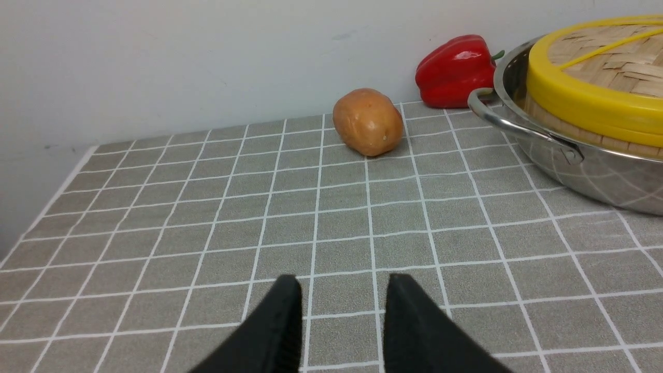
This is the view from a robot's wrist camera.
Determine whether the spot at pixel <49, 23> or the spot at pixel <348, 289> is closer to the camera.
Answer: the spot at pixel <348, 289>
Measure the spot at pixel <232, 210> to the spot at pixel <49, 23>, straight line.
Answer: 12.2 inches
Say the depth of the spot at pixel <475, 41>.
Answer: 19.7 inches
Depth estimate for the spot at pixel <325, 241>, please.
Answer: 15.2 inches
